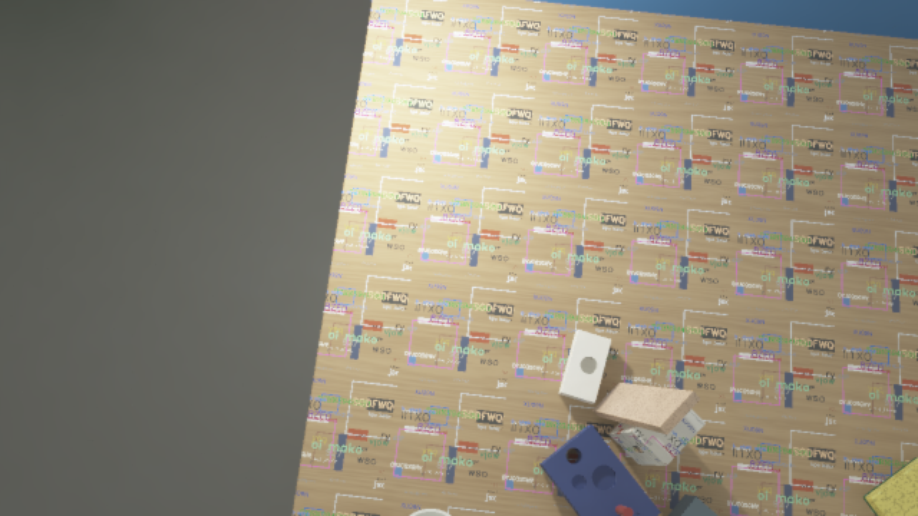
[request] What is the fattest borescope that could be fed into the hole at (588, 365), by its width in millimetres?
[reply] 24
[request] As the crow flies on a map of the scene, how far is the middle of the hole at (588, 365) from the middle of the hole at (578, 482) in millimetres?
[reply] 155
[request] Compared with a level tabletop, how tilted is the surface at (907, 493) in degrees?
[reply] 0
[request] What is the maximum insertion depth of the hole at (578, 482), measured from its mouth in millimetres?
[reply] 5
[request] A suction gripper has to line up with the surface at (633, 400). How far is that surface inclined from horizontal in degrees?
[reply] 80
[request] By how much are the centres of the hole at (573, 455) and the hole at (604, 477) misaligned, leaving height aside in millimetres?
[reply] 48
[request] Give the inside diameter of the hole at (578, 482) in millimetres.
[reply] 19
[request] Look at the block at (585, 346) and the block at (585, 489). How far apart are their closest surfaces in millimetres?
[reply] 29
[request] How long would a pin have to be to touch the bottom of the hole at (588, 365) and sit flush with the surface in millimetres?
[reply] 17
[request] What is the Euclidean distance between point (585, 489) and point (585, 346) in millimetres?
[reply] 190
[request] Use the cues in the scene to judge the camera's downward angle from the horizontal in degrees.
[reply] 76
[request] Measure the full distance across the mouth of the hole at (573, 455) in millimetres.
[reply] 21
